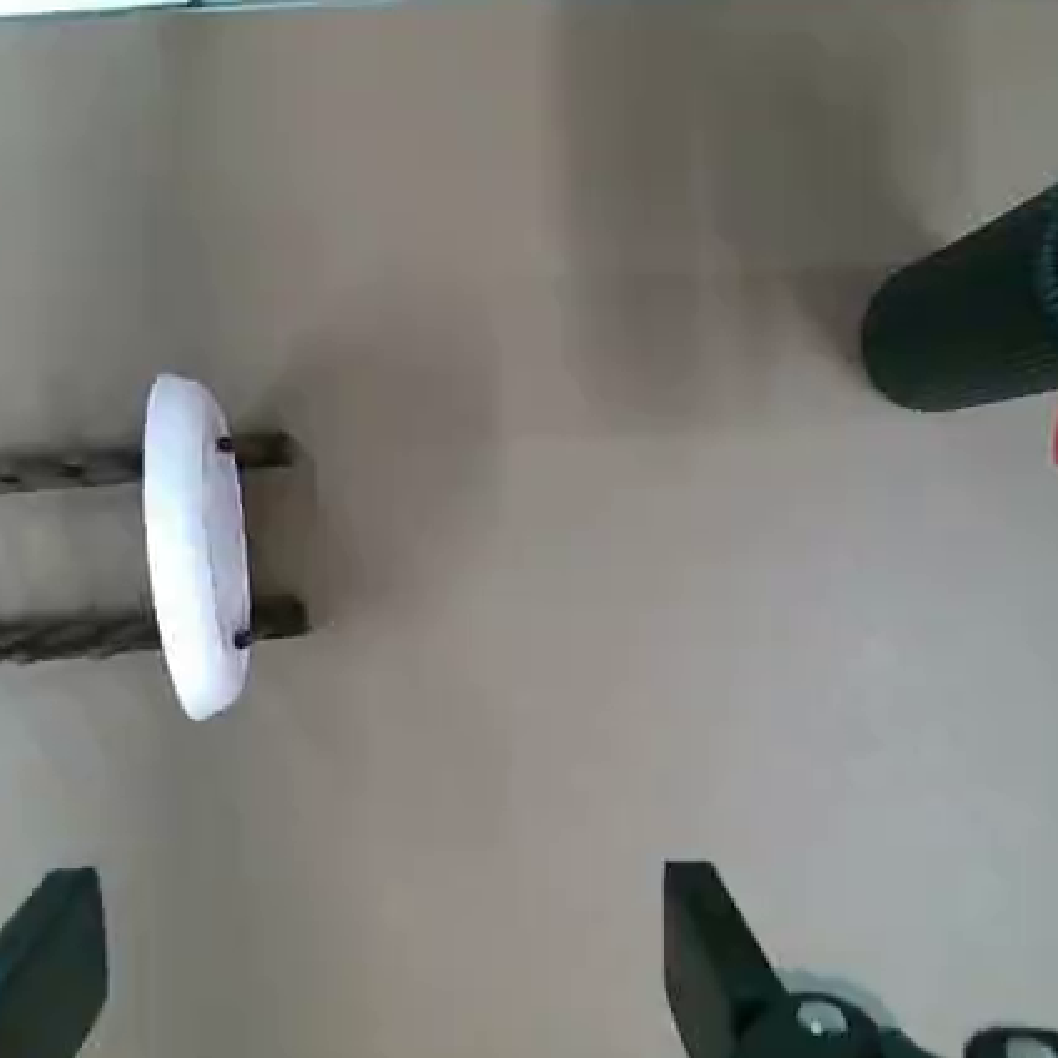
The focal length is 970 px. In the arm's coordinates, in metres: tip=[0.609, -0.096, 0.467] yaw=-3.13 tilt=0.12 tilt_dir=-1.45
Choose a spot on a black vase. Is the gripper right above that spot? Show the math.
Black vase: at (981, 323)
Going straight down, the gripper lands at: (444, 621)
Offset right in the picture ≈ 0.269 m
Offset up in the picture ≈ 0.158 m
Picture right, in the arm's axes = (cos(yaw), sin(yaw)) = (cos(-3.13), sin(-3.13)) = (-1.000, -0.012)
Picture up, in the arm's axes = (-sin(yaw), cos(yaw)) = (0.012, -1.000)
Move = offset right × picture right + offset up × picture up = 0.269 × (-1.000, -0.012) + 0.158 × (0.012, -1.000) = (-0.267, -0.161) m
New position = tip + move = (0.609, -0.096) + (-0.267, -0.161) = (0.342, -0.257) m
Distance to move = √((-0.267)² + (-0.161)²) = 0.312 m
Lined up (within 0.02 m)? 0.312 ≥ 0.02, so no
